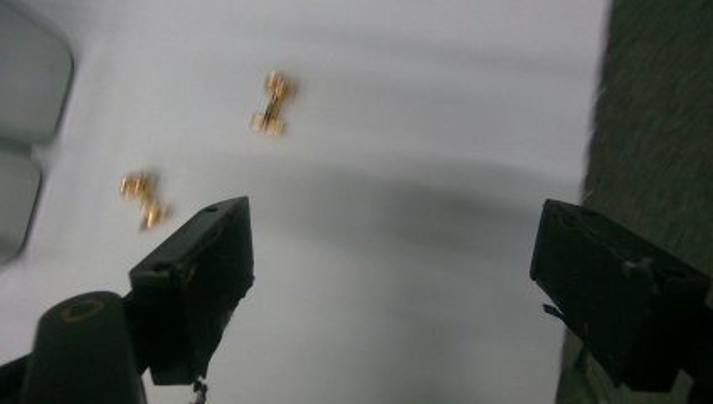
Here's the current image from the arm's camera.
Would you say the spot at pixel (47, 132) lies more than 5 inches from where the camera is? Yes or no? Yes
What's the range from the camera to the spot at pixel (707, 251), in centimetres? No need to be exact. 73 centimetres
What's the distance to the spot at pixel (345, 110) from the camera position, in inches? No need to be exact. 7 inches
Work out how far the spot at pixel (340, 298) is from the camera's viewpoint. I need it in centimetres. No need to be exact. 16 centimetres
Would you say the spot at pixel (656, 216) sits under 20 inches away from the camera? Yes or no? No
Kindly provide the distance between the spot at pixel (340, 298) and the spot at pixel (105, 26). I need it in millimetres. 188 millimetres
